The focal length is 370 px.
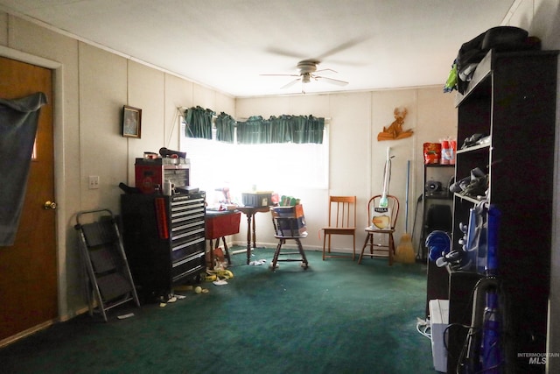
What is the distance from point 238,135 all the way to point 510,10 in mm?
3925

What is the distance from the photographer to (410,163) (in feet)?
16.6

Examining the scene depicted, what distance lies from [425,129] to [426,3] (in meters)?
2.73

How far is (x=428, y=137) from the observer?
5.00 m

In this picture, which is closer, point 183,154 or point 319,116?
point 183,154

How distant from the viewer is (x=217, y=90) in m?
5.31

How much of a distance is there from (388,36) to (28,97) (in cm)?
280

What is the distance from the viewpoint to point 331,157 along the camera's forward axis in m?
5.45

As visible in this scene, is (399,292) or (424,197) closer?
(399,292)

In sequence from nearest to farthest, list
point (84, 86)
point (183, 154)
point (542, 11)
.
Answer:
point (542, 11) → point (84, 86) → point (183, 154)

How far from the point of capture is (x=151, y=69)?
13.2 feet

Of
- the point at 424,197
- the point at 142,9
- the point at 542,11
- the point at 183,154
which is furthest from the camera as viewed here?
the point at 424,197

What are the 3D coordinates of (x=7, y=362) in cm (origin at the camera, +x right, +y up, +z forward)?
(-173, -111, 238)

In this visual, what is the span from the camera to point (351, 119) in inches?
210

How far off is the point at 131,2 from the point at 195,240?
2.25 m

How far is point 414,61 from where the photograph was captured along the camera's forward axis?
385 centimetres

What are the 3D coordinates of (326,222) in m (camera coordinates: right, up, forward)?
(0.69, -0.53, 5.50)

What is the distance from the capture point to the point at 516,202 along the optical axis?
1739mm

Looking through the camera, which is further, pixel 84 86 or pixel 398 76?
pixel 398 76

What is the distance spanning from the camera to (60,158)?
9.78 ft

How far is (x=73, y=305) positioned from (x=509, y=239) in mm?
3224

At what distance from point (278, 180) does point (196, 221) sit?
6.85ft

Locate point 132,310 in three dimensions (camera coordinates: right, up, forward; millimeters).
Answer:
(-1274, -1066, 3236)
